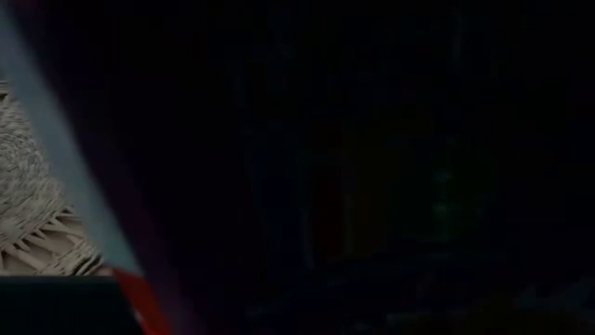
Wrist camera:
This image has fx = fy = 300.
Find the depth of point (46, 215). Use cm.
Depth: 24.8 cm.
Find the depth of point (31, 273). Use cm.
Depth: 20.9 cm.
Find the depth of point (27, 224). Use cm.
Depth: 23.9 cm.
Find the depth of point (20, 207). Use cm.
Depth: 25.2 cm.
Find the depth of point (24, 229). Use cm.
Depth: 23.6 cm.
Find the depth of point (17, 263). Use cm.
Depth: 21.4 cm.
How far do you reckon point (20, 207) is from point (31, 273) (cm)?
It's about 7.6 cm.
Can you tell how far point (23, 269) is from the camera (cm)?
That's 21.1 cm.
